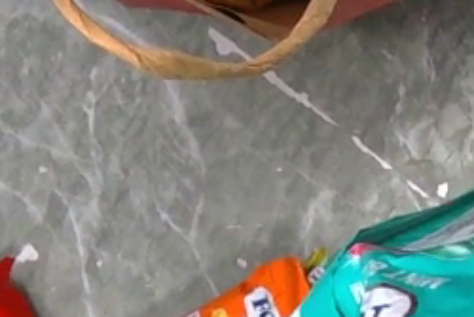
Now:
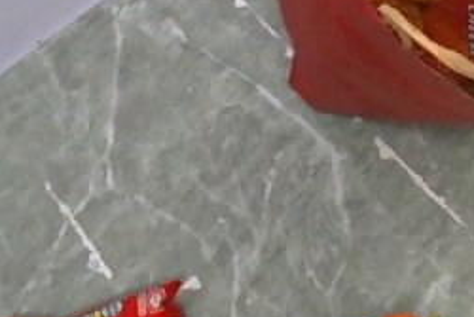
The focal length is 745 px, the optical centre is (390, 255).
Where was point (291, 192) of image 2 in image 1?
[119, 118]
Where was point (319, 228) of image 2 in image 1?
[163, 159]
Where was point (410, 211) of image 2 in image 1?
[268, 118]
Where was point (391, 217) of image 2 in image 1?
[247, 129]
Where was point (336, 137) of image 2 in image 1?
[160, 37]
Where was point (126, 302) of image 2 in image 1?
out of view
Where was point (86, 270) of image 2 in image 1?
out of view
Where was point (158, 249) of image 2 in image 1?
out of view
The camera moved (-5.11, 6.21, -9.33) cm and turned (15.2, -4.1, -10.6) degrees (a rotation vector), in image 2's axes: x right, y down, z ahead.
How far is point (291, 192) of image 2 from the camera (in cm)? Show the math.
In image 1: (119, 118)
Lens distortion: small
Corrected for the turn = (119, 118) rotated by (-15.2, 4.1, 10.6) degrees = (193, 276)
Shift in x = 193 - 291 = -98 px
Pixels from centre = 193 - 390 = -197 px
Depth = (focal length · move right - pixels from centre · move ahead) / shift = (745 · (-5.11) - (-197) · (-9.33)) / (-98) = (-3806.95 - 1838.01) / (-98) = -5644.96 / (-98) = 57.6 cm
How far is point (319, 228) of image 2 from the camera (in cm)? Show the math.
In image 1: (163, 159)
Lens distortion: small
Corrected for the turn = (163, 159) rotated by (-15.2, 4.1, 10.6) degrees = (224, 322)
Shift in x = 224 - 319 = -95 px
Pixels from centre = 224 - 390 = -166 px
Depth = (focal length · move right - pixels from centre · move ahead) / shift = (745 · (-5.11) - (-166) · (-9.33)) / (-95) = (-3806.95 - 1548.78) / (-95) = -5355.73 / (-95) = 56.4 cm
